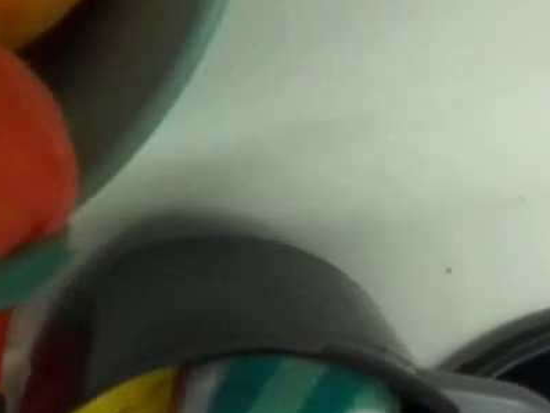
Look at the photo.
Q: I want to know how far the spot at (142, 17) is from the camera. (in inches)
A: Maybe 7.6 inches.
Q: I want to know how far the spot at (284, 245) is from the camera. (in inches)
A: Maybe 10.8 inches.
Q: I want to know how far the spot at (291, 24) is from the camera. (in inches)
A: Maybe 10.5 inches.
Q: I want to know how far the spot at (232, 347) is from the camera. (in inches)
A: Maybe 7.8 inches.
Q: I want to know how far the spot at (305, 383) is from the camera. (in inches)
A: Maybe 7.7 inches.
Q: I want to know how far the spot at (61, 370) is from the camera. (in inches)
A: Maybe 9.0 inches.
